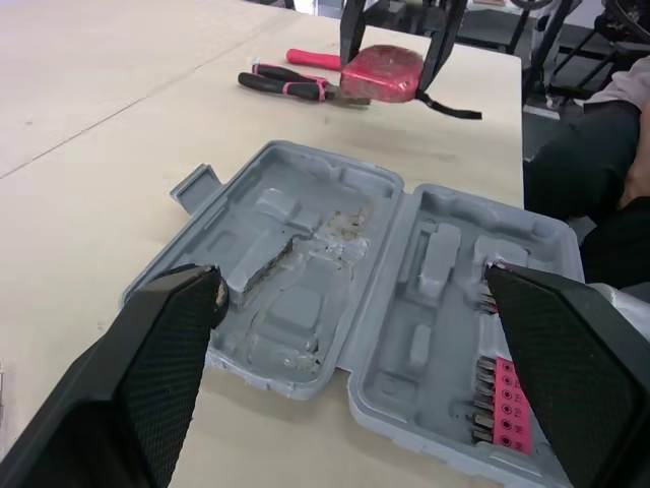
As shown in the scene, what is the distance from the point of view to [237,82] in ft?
1.505

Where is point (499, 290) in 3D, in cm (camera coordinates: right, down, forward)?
(4.3, 1.0, 9.6)

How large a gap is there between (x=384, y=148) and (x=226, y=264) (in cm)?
21.3

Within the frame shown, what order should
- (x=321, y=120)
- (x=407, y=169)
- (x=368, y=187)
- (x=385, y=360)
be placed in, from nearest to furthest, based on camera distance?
(x=385, y=360), (x=368, y=187), (x=407, y=169), (x=321, y=120)

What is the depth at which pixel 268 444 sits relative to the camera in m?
0.181

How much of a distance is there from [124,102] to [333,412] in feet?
1.210

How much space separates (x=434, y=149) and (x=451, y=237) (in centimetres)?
15.7

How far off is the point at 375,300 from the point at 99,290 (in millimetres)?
162

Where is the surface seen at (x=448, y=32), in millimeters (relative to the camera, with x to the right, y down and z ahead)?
(91, -157, 287)

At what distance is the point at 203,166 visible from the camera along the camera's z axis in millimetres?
270

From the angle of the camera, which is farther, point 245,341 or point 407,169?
point 407,169

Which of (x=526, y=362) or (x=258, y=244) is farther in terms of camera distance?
(x=258, y=244)

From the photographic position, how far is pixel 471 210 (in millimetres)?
300

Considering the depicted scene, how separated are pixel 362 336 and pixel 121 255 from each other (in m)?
0.163

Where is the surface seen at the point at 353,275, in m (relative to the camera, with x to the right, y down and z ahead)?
(0.018, 0.017, 0.246)

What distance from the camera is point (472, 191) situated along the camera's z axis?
1.152 ft

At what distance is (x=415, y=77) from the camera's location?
0.294 metres

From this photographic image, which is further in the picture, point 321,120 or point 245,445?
point 321,120

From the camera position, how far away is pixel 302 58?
511 millimetres

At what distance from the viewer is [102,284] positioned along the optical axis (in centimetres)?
23.7

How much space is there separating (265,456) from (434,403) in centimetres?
8.5

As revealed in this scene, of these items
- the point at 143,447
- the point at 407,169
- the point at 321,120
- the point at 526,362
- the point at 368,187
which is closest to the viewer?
the point at 143,447

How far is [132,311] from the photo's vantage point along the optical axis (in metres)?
0.069
